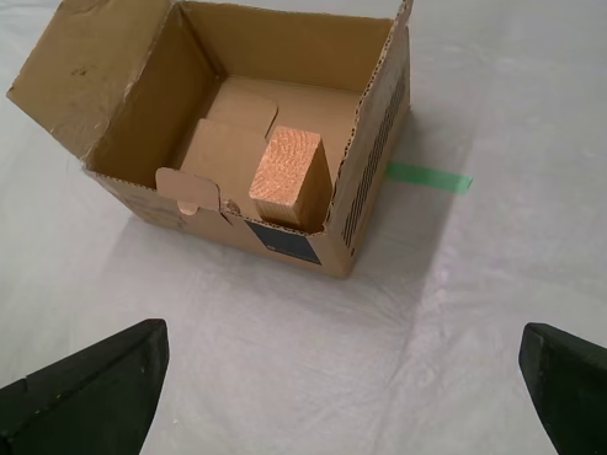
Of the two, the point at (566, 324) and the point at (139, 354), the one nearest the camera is the point at (139, 354).
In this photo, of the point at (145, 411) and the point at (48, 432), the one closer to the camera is the point at (48, 432).
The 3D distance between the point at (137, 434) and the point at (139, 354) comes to 16 mm.
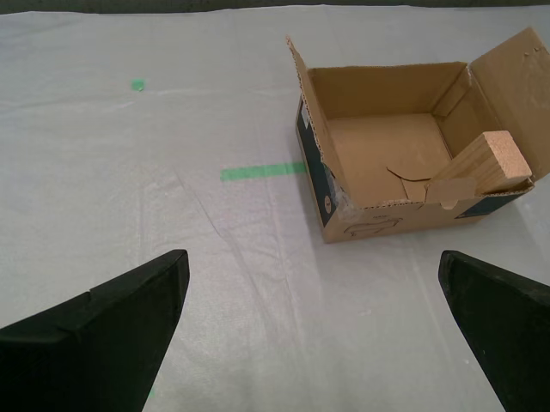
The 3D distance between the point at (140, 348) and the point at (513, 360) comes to 86 mm.
